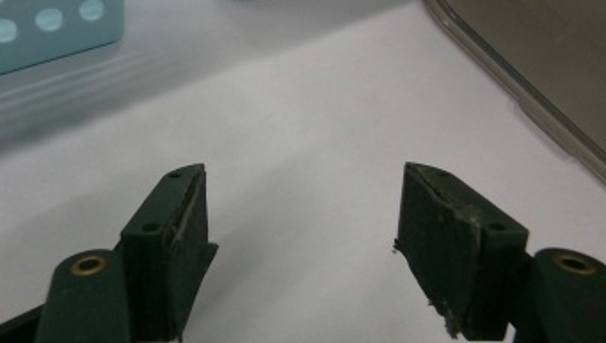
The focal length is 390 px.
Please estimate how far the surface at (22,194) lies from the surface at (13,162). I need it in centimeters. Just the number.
1.3

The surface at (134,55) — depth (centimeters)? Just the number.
15.9

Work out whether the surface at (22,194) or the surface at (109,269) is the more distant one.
surface at (22,194)

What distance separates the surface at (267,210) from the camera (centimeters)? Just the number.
14.9

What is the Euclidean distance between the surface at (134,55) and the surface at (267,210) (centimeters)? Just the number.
8.8

